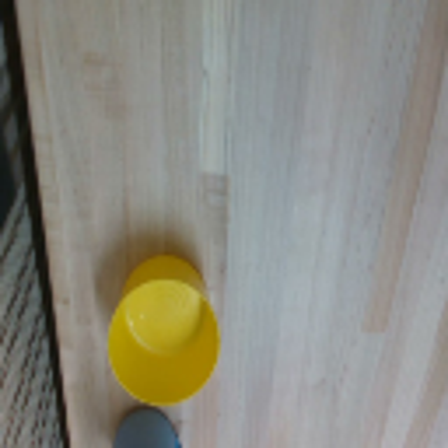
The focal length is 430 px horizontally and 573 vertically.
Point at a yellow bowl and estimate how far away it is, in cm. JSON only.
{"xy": [162, 337], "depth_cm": 48.2}
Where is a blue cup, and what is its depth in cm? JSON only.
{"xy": [145, 428], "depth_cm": 51.6}
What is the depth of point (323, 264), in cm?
47.3
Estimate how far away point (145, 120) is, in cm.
38.4
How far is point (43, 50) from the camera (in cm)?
35.1
